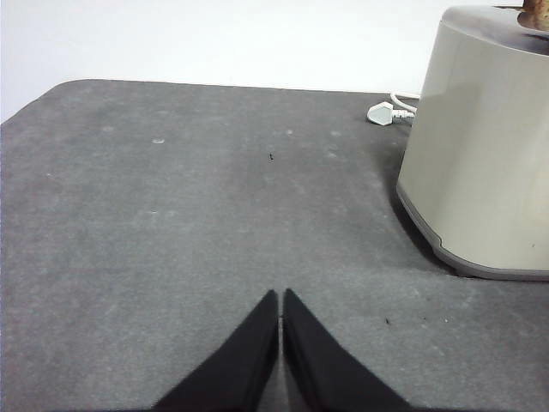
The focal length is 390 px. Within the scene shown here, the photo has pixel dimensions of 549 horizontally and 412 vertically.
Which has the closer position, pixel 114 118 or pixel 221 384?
pixel 221 384

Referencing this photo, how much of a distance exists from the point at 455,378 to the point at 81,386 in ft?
0.721

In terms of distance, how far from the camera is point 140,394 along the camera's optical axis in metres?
0.218

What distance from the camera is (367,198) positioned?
409mm

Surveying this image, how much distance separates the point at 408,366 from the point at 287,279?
0.103 meters

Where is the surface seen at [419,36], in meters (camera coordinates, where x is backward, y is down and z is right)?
(-0.691, -0.300, 0.244)

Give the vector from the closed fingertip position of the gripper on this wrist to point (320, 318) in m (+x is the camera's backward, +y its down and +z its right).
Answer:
(-0.148, 0.048, 0.026)

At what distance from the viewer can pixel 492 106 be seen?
24.7 cm

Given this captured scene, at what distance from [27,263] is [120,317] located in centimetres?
9.7

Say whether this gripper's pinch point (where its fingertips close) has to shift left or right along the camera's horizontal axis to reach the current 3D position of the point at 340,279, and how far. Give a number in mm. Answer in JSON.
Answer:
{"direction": "right", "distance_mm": 45}

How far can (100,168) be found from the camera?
424mm

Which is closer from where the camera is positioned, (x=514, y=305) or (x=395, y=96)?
(x=514, y=305)

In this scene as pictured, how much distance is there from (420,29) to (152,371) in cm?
68.9

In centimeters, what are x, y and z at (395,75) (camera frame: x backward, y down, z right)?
(-72.6, -24.2, 21.2)

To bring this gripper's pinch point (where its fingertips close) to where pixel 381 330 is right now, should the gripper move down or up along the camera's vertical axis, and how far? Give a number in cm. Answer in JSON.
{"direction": "down", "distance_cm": 5.4}

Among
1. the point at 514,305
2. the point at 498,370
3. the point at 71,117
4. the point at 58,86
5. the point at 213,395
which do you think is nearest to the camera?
the point at 213,395

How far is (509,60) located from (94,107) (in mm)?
537

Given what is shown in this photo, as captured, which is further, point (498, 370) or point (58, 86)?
point (58, 86)

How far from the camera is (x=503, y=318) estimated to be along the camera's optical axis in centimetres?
28.2

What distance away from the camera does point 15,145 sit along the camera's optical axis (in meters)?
0.455

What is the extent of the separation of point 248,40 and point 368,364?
0.585 meters

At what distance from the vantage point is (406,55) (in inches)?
27.87

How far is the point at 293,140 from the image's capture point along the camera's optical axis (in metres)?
0.526

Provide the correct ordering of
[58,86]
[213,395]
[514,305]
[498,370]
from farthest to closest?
[58,86], [514,305], [498,370], [213,395]

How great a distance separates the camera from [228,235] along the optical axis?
0.341 metres

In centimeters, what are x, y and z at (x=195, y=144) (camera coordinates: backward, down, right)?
(-49.1, -7.8, -10.8)

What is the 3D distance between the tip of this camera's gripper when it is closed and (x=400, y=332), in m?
0.173
